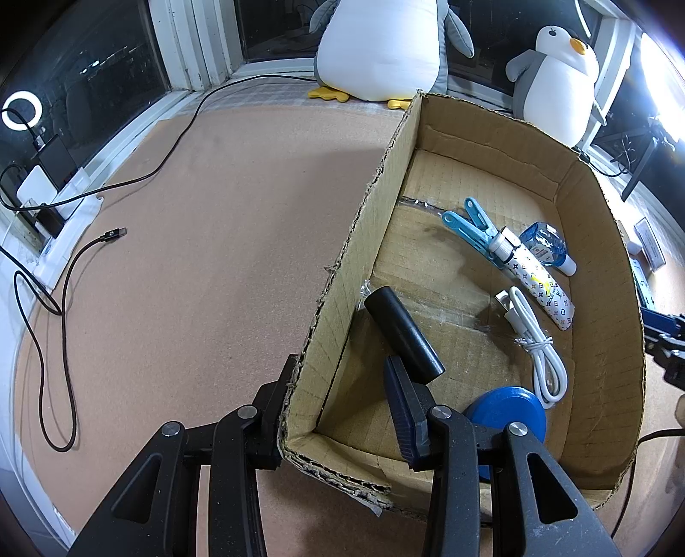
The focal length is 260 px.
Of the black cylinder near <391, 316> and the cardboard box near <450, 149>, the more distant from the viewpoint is the cardboard box.
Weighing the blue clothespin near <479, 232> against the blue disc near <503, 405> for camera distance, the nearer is the blue disc.
